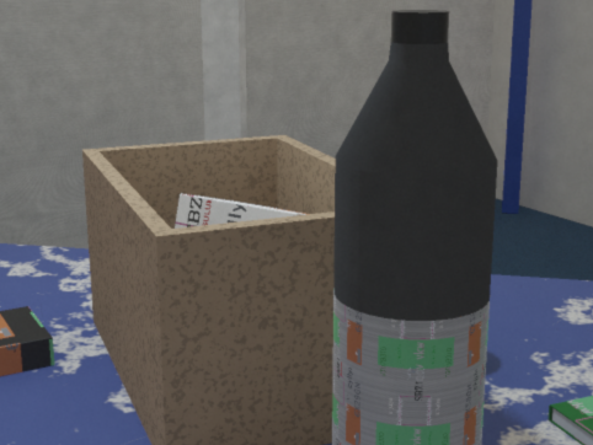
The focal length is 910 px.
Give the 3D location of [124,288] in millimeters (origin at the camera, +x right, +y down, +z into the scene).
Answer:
(-132, 50, 701)

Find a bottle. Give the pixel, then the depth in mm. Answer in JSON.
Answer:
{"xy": [411, 283], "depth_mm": 471}

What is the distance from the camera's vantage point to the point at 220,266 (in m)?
0.595

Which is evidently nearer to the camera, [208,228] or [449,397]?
[449,397]

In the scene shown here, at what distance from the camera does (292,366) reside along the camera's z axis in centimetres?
63.4

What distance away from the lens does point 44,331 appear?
0.795m

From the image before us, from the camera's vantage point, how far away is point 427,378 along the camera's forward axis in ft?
1.593

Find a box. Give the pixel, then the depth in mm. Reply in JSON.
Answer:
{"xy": [1, 343], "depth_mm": 770}

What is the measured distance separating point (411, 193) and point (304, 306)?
0.621 ft

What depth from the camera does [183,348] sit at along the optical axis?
23.63 inches

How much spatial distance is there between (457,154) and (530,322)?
18.33 inches

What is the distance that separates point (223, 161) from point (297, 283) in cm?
29.0

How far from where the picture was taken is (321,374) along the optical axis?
2.114 ft

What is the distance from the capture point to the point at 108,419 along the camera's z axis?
69.7 cm

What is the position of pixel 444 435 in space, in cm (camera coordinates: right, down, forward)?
(8.1, 11.6, 49.8)

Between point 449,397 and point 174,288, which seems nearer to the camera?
point 449,397

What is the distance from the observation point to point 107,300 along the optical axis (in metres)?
0.789

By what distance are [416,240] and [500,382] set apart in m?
0.335
